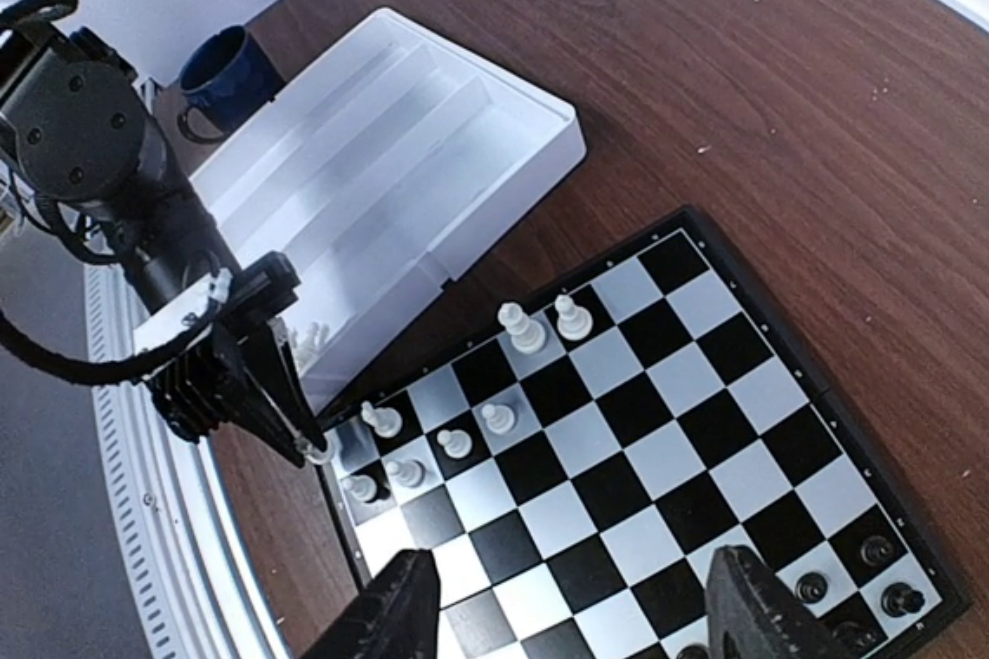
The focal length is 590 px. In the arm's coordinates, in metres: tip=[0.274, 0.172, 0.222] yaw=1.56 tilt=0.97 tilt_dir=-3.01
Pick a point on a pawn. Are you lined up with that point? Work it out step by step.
Pawn: pixel (576, 323)
Where the gripper would land if it went straight down: (657, 580)
Gap right in the image: about -0.035 m
Gap up in the image: about 0.140 m
Image right, in the arm's axes = (cos(yaw), sin(yaw)) = (cos(1.56), sin(1.56)) = (0.011, 1.000)
Image up, in the arm's axes = (-sin(yaw), cos(yaw)) = (-1.000, 0.011)
Move = gap right * image right + gap up * image up = -0.035 * (0.011, 1.000) + 0.140 * (-1.000, 0.011) = (-0.140, -0.033) m
Target = tip + move = (0.274, 0.172) + (-0.140, -0.033) = (0.134, 0.139) m
Length of the move = sqrt((-0.140)^2 + (-0.033)^2) = 0.144 m
Lined up (within 0.02 m)? 0.144 >= 0.02, so no
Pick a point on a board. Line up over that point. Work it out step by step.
Board: pixel (684, 434)
Where the gripper would land if it went straight down: (657, 580)
Gap right in the image: about 0.018 m
Gap up in the image: about 0.074 m
Image right, in the arm's axes = (cos(yaw), sin(yaw)) = (cos(1.56), sin(1.56)) = (0.011, 1.000)
Image up, in the arm's axes = (-sin(yaw), cos(yaw)) = (-1.000, 0.011)
Move = gap right * image right + gap up * image up = 0.018 * (0.011, 1.000) + 0.074 * (-1.000, 0.011) = (-0.074, 0.019) m
Target = tip + move = (0.274, 0.172) + (-0.074, 0.019) = (0.200, 0.191) m
Length of the move = sqrt((-0.074)^2 + 0.019^2) = 0.076 m
Lined up before moving (within 0.02 m)? 0.076 >= 0.02, so no
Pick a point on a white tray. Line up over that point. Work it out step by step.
White tray: pixel (406, 150)
Where the gripper would land if it went straight down: (657, 580)
Gap right in the image: about -0.161 m
Gap up in the image: about 0.294 m
Image right, in the arm's axes = (cos(yaw), sin(yaw)) = (cos(1.56), sin(1.56)) = (0.011, 1.000)
Image up, in the arm's axes = (-sin(yaw), cos(yaw)) = (-1.000, 0.011)
Move = gap right * image right + gap up * image up = -0.161 * (0.011, 1.000) + 0.294 * (-1.000, 0.011) = (-0.296, -0.158) m
Target = tip + move = (0.274, 0.172) + (-0.296, -0.158) = (-0.022, 0.014) m
Length of the move = sqrt((-0.296)^2 + (-0.158)^2) = 0.336 m
Lined up before moving (within 0.02 m)? 0.336 >= 0.02, so no
